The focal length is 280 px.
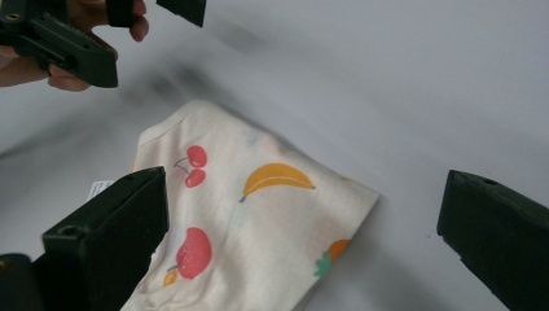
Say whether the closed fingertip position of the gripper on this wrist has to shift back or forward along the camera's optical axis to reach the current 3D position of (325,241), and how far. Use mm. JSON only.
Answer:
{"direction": "forward", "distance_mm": 32}

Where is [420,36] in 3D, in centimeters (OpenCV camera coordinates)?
(10.8, -8.8, 20.7)

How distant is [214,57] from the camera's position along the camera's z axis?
0.281 m

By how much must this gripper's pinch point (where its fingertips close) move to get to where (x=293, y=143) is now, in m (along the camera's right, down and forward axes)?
(0.005, -0.015, 0.086)

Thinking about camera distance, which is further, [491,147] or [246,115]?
[246,115]

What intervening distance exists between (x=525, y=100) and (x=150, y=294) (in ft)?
0.814

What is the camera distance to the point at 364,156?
0.175 m

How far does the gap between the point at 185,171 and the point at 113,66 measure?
0.252ft

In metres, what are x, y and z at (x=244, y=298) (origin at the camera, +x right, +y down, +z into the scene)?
(-0.016, 0.077, 0.151)

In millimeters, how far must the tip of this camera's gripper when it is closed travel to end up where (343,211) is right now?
51

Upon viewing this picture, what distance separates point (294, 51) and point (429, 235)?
0.178 metres

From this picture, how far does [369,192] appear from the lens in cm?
15.8

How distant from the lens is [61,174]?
27.7 centimetres

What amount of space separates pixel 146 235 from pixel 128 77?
29.9cm

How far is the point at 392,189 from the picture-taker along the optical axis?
15.9 centimetres

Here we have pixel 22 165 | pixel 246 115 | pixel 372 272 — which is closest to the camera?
pixel 372 272

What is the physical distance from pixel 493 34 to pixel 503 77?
0.038 m

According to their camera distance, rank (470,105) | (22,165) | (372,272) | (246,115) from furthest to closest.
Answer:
(22,165) > (246,115) > (470,105) > (372,272)

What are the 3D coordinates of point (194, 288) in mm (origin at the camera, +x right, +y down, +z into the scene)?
(-46, 78, 164)

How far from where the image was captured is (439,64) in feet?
0.622

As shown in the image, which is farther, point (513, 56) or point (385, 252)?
point (513, 56)

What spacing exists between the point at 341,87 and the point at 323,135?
4.2 cm

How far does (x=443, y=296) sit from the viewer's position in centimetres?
12.8

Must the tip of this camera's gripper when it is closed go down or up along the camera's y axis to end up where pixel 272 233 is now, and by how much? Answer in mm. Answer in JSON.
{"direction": "down", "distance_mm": 37}

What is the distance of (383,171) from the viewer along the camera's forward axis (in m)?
0.166

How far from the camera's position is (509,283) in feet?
0.218
